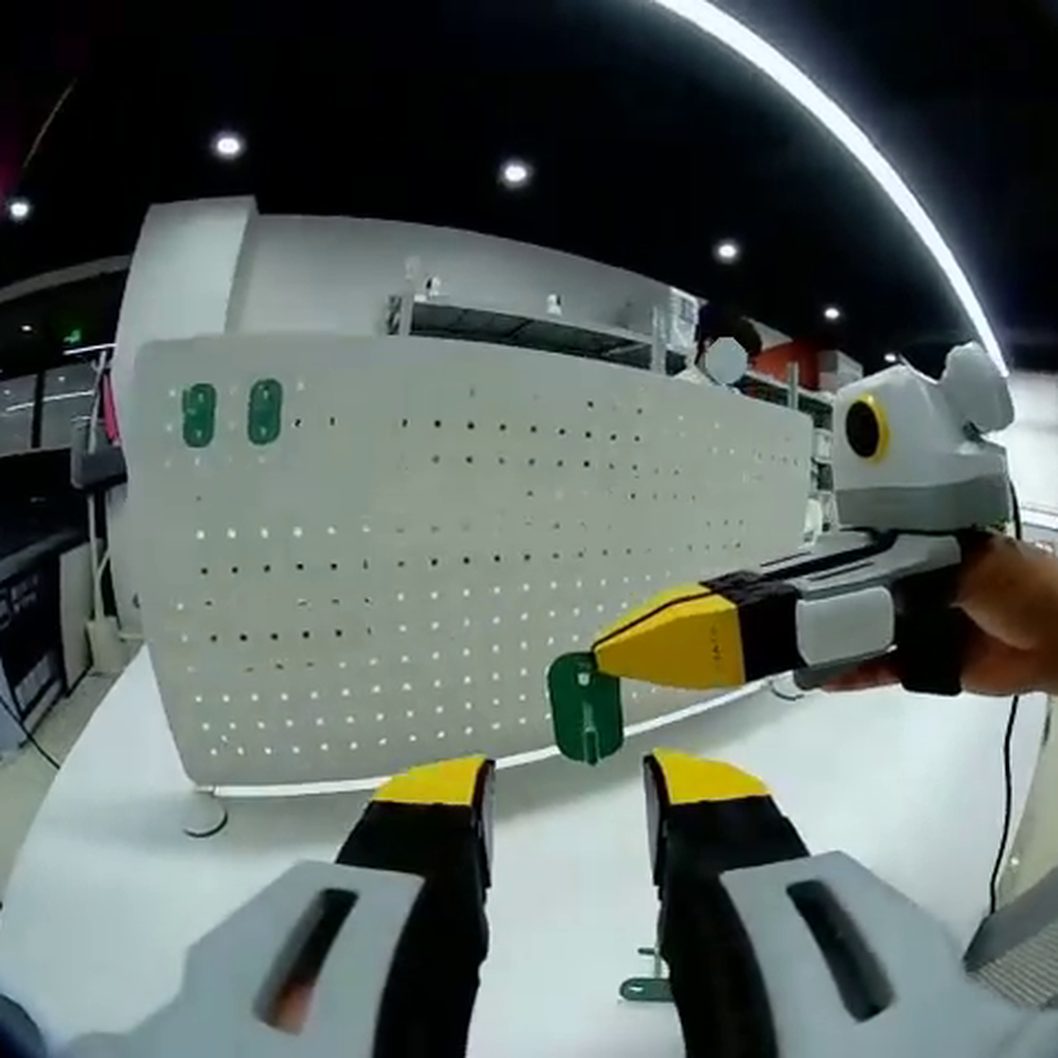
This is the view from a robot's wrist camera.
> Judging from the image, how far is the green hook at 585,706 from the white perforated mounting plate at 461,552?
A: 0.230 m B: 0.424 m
A
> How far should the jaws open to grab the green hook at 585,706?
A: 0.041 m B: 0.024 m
B
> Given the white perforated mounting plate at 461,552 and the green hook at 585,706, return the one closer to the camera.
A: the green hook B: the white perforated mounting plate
A
